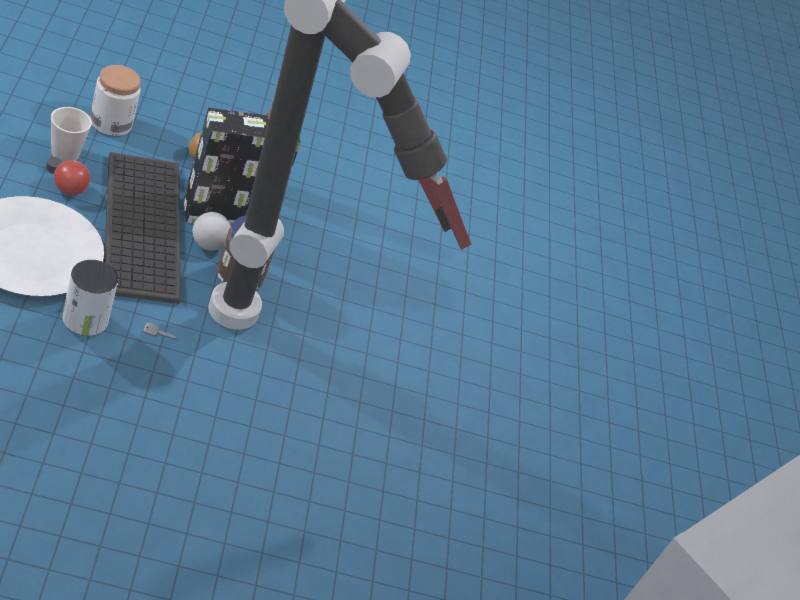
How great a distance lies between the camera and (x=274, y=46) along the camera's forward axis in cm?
286.2

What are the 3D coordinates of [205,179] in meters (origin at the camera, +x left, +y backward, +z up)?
(0.345, -2.323, 0.213)

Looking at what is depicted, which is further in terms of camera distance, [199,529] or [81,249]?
[81,249]

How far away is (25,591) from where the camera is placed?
179.0cm

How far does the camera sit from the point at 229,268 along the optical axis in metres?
2.28

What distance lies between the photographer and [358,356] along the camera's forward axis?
7.527ft

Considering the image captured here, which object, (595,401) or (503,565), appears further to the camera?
(595,401)

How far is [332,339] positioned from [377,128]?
2.107 ft

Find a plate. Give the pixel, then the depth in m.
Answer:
(43, 245), 2.237 m

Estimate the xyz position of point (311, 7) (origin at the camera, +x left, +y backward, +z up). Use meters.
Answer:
(0.122, -1.815, 0.405)

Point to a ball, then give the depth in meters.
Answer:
(211, 231), 2.312 meters

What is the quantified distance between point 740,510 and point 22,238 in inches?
57.30

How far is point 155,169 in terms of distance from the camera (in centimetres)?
244.4

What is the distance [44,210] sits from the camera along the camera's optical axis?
2.28 meters

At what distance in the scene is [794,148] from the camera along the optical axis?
10.689ft

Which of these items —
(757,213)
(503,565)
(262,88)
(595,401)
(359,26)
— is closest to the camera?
(359,26)

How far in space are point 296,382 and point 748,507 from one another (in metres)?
1.15

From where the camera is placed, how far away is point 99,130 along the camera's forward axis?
8.136 feet

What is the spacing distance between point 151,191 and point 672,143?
131.4 cm
